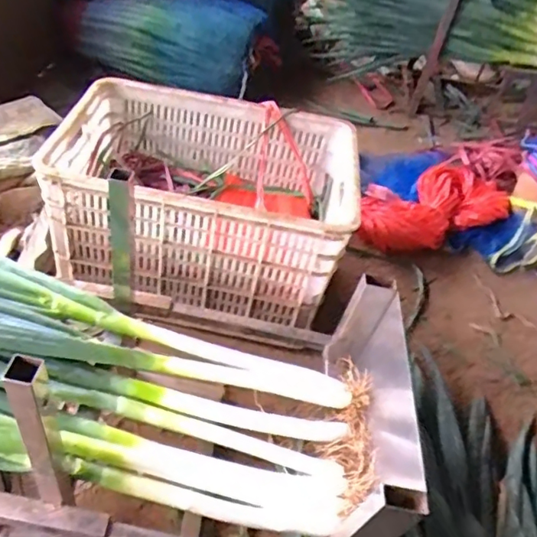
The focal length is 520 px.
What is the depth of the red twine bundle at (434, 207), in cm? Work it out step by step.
Opposite edges: (358, 237), (504, 192)
Real size ~ 36.9 cm
Size in the image = sqrt((504 - 358)**2 + (237 - 192)**2) = 153 px
Depth = focal length * real size / size in the image = 520 * 36.9 / 153 = 125.4 cm
